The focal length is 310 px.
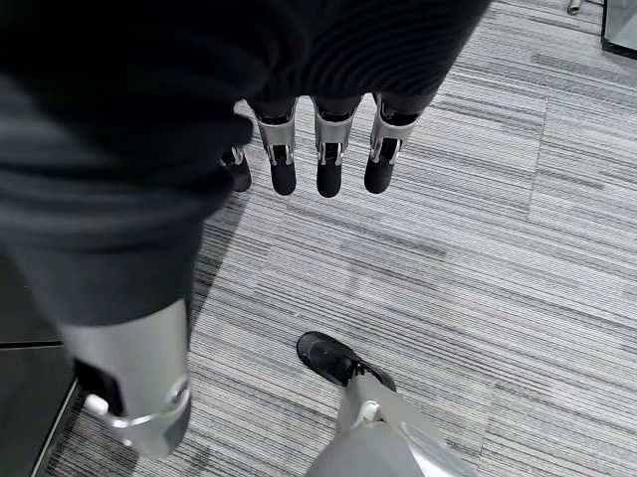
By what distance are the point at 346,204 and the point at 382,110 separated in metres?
0.517

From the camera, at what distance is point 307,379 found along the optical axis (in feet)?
1.803

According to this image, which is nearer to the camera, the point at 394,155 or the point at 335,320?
the point at 394,155

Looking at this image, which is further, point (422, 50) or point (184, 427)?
point (184, 427)

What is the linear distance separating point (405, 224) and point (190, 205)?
59.8 centimetres

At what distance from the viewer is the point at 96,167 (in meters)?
0.045

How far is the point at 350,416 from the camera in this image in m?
0.237

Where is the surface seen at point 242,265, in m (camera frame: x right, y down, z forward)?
(-0.114, 0.028, 0.616)

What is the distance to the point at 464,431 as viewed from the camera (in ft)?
1.674

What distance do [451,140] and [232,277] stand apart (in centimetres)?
52.9

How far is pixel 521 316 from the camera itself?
54.8cm

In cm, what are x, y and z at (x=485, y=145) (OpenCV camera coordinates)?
(37.8, -21.7, 64.2)

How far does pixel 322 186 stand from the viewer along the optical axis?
19.9 centimetres

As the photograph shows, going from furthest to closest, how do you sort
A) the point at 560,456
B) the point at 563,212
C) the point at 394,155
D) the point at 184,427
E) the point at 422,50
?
the point at 563,212
the point at 560,456
the point at 394,155
the point at 184,427
the point at 422,50

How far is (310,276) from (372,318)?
0.454 ft

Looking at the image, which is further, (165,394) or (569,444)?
(569,444)

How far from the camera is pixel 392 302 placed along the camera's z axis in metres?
0.573

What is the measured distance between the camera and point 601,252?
0.564 m

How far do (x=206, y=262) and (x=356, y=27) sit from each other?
59.6 cm

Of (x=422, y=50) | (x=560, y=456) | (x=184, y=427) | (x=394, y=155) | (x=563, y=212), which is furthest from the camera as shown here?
(x=563, y=212)

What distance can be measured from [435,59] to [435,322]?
0.552 m

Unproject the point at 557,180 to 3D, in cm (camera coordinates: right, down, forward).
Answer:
(50.1, -13.8, 60.8)

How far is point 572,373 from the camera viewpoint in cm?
51.8
